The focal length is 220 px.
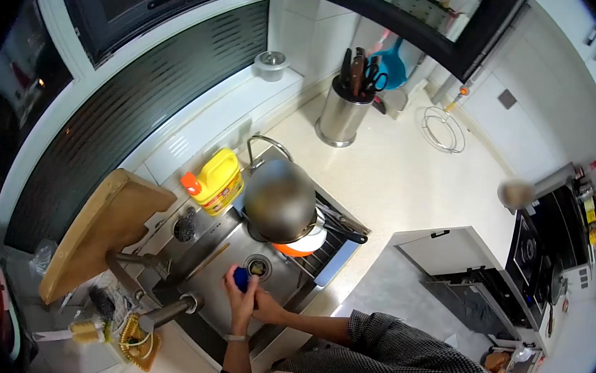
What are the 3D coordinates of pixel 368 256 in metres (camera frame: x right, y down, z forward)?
(0.221, 0.220, 0.645)

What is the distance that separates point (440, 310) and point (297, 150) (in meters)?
1.744

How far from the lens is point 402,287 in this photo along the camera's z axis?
1362mm

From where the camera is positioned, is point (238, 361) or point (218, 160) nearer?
point (238, 361)

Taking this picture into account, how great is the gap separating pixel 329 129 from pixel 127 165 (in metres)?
0.679

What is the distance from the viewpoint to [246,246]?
811 mm

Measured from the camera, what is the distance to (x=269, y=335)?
537 mm

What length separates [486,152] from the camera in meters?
0.848

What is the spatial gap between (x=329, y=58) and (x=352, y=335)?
90.5 centimetres

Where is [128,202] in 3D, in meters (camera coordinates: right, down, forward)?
(-0.259, 0.021, 0.261)

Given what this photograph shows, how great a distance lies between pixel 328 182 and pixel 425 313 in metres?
1.477

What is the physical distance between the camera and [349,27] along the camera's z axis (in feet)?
2.205

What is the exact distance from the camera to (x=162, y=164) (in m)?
1.964

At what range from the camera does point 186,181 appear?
42.1 cm

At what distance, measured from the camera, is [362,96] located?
1.943ft

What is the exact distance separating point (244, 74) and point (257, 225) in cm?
49.9

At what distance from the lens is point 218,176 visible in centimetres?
49.1

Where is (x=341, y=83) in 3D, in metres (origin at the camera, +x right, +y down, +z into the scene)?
(0.123, -0.300, 0.582)

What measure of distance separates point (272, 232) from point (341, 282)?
10.01 inches
